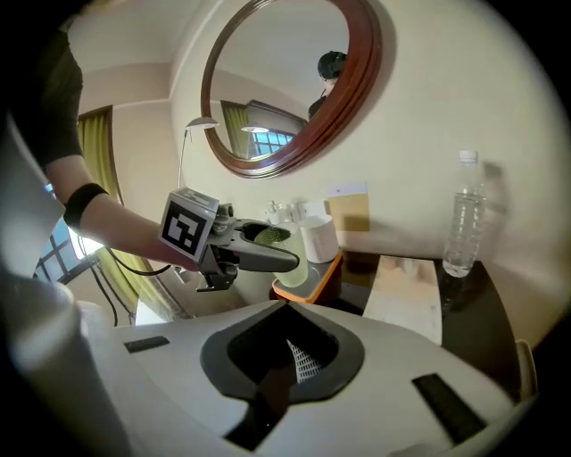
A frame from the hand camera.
Can you tell how far the spot at (207, 218) is from the camera? Looks like 13.4 centimetres.
Can you tell how far the spot at (400, 322) is from the camera? Looks like 12.9 centimetres.
Can you tell how far the spot at (326, 285) is from the camera? Looks like 25.7 centimetres.
Can you tell how far the spot at (203, 136) is from the camera? Looks like 61.0 centimetres.
Can you tell how far the spot at (329, 263) is from the camera? Looks like 29.1 centimetres.
Can you tell how far the spot at (326, 165) is from the camera? Looks like 30.9 centimetres.
Compute the depth of the spot at (333, 125) in camera coordinates. Maybe 23.6 centimetres.
